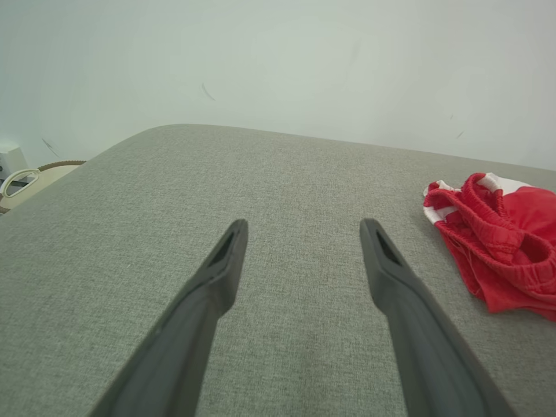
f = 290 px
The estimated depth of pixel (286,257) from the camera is 220 millimetres.
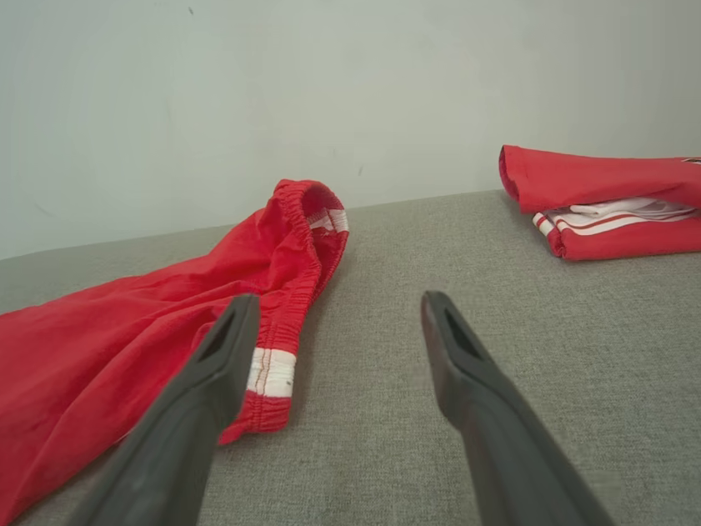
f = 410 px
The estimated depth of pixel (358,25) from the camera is 489 millimetres.
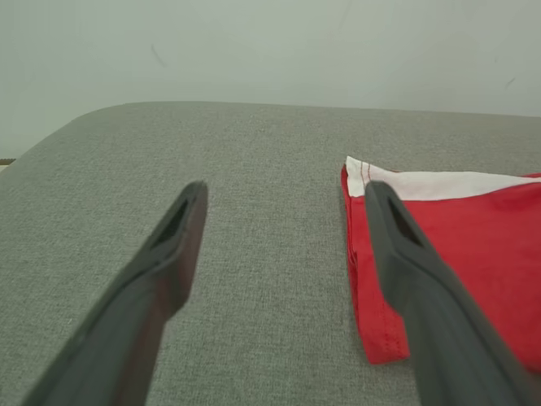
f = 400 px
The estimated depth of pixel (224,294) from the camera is 230 millimetres.
